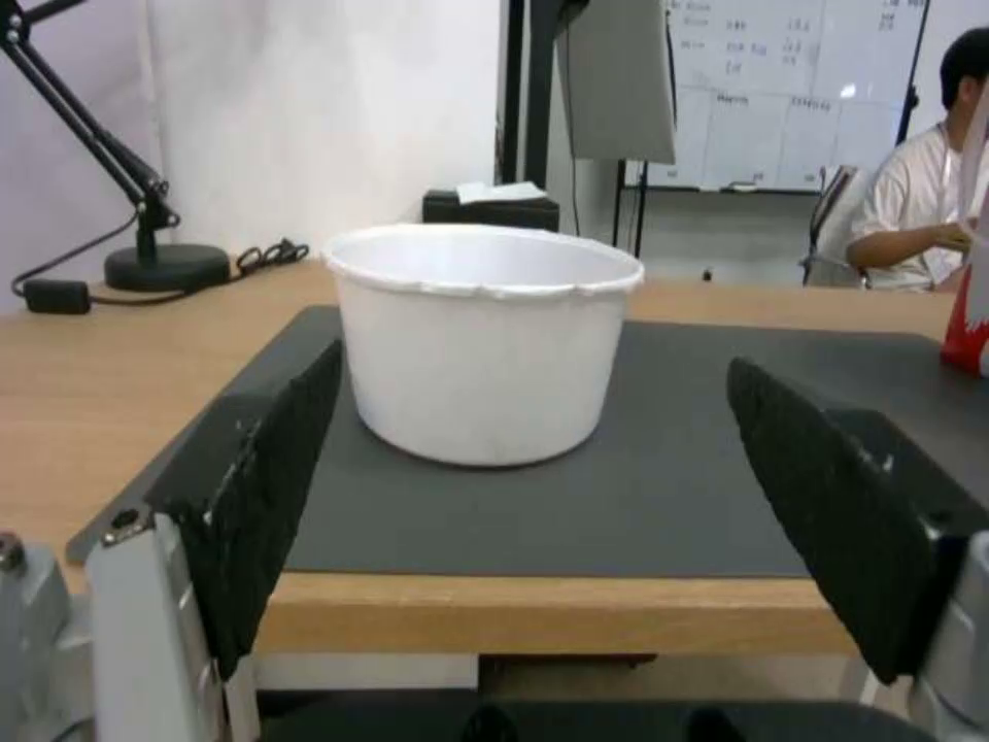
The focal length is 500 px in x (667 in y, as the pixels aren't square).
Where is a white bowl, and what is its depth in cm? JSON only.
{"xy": [481, 340], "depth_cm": 28.9}
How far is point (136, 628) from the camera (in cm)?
6.3
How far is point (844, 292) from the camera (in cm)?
89.2
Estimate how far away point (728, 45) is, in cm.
268.5
